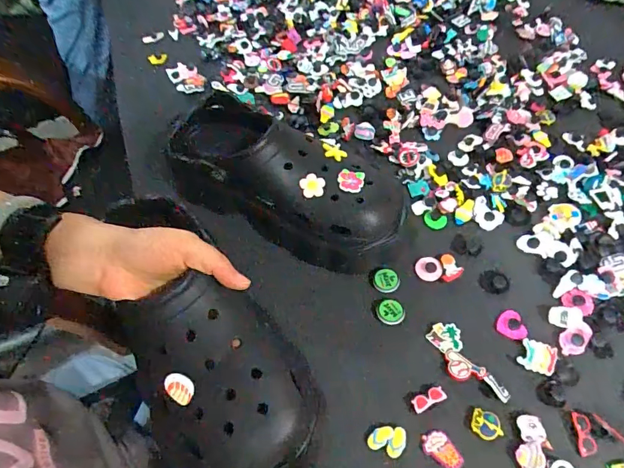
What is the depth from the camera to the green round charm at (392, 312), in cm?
41.9
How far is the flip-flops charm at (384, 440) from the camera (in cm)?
35.7
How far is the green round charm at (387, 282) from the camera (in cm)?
43.6
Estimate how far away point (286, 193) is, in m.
0.383
